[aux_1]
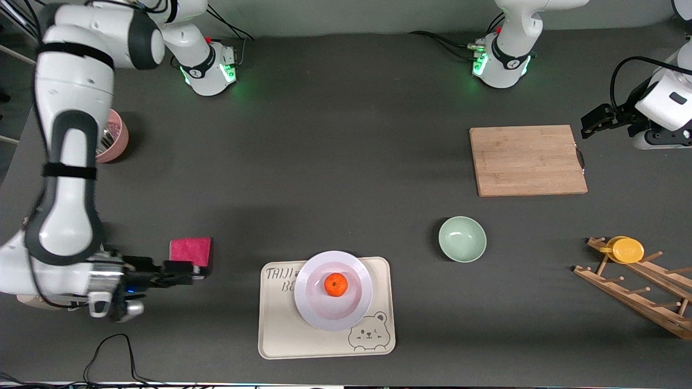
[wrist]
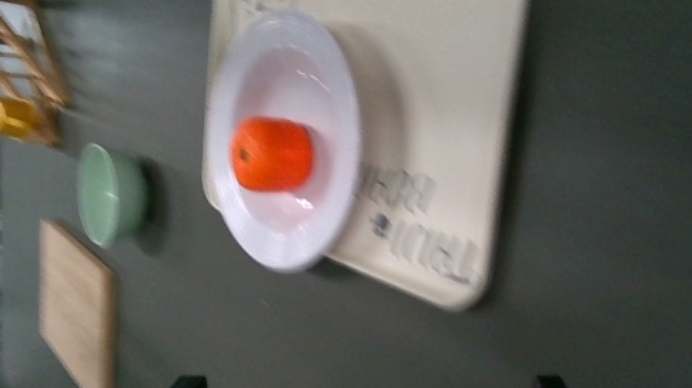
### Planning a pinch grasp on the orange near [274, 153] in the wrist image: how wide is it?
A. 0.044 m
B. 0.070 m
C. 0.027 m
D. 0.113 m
B

